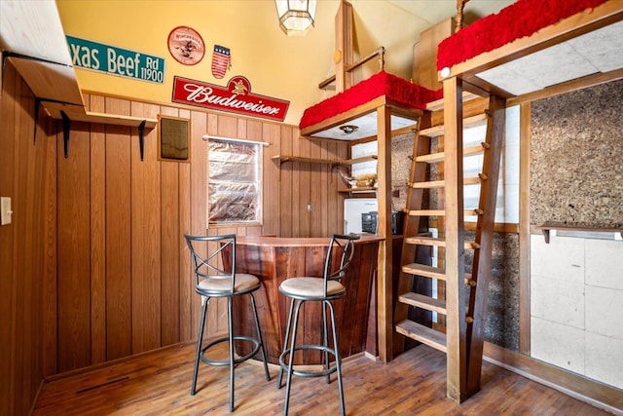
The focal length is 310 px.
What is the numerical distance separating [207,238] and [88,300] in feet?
4.42

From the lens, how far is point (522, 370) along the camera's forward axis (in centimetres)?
226

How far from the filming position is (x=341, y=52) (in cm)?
304

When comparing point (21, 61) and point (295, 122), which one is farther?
point (295, 122)

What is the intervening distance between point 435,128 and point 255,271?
1786 mm

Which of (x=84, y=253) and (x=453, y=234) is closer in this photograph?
(x=453, y=234)

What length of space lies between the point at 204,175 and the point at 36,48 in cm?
170

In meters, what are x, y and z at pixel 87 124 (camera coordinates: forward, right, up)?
(2.34, -1.69, 0.63)

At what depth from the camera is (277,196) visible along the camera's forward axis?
333 centimetres

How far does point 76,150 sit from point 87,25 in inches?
34.2

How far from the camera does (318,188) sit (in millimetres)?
3664

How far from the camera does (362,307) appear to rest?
2512mm

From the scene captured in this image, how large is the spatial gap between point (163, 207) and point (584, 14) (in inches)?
115

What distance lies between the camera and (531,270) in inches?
88.0

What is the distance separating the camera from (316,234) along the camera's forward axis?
3660 mm

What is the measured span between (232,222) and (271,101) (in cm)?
128

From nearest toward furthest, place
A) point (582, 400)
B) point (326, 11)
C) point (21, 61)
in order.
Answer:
point (21, 61), point (582, 400), point (326, 11)

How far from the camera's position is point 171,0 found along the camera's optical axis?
232 centimetres

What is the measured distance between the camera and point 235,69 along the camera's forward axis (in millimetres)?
2830

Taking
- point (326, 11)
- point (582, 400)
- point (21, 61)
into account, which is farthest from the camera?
point (326, 11)

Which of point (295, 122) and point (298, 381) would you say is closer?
point (298, 381)

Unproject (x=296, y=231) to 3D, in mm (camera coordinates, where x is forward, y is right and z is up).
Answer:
(3477, -169, -262)

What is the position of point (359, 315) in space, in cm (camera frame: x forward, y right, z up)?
(252, 39, -87)
